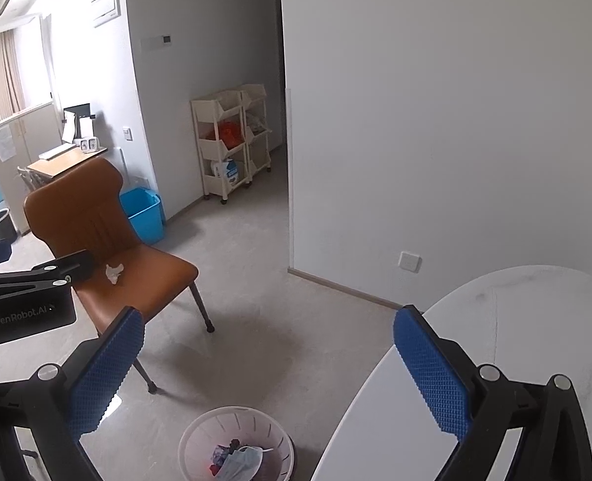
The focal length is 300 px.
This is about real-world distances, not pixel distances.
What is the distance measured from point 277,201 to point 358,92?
150.6cm

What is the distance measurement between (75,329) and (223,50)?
7.734 ft

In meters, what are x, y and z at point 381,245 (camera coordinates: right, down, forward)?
(0.404, 0.026, 1.403)

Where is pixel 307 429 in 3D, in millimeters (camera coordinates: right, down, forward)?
(62, 768, 1071)

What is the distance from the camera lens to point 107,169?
3.762 ft

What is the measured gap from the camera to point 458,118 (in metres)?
0.916

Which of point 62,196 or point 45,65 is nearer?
point 62,196

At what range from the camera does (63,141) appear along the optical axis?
2089 mm

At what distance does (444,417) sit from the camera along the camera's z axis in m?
0.079

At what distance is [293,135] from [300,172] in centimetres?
18.1

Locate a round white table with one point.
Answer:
(539, 326)

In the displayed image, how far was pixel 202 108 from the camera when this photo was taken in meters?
2.047

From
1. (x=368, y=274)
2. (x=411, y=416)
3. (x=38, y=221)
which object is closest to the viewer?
(x=411, y=416)

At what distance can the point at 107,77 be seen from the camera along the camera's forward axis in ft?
5.349

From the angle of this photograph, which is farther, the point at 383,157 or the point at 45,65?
the point at 45,65

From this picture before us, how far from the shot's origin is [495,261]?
1.135 metres

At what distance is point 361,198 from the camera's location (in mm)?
1308

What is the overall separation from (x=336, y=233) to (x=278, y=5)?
8.623 ft
